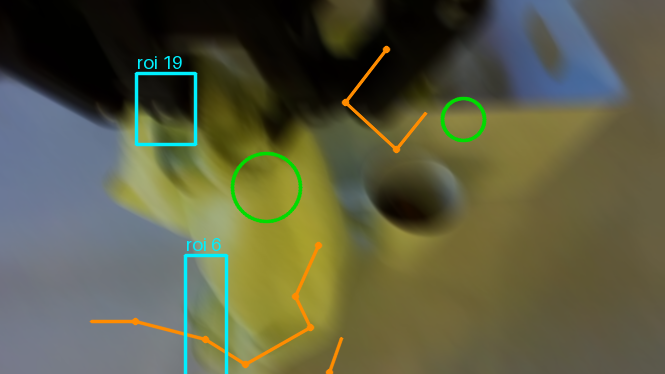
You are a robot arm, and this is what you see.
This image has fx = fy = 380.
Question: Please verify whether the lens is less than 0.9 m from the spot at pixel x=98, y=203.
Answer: yep

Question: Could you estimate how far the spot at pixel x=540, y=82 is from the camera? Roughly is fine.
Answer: 0.47 m

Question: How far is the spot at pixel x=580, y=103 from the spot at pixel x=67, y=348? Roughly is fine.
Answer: 0.51 m

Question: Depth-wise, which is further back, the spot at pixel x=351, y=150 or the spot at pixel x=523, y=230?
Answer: the spot at pixel x=523, y=230

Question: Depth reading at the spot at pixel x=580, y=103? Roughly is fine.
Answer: 0.32 m

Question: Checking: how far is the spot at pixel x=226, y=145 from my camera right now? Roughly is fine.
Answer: 0.16 m

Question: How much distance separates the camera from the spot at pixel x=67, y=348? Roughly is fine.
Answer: 0.36 m

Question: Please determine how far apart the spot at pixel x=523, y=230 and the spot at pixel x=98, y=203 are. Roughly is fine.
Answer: 0.49 m

